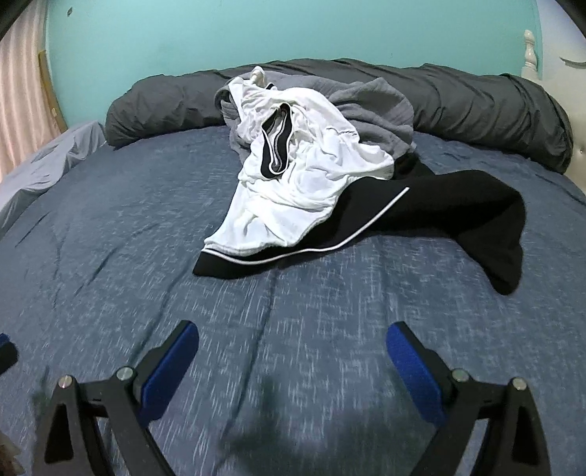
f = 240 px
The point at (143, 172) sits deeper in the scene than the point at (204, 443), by 0.348 metres.
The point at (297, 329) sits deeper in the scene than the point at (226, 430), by 0.063 metres.
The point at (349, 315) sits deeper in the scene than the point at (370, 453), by 0.086 metres.
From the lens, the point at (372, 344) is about 0.168 metres away.
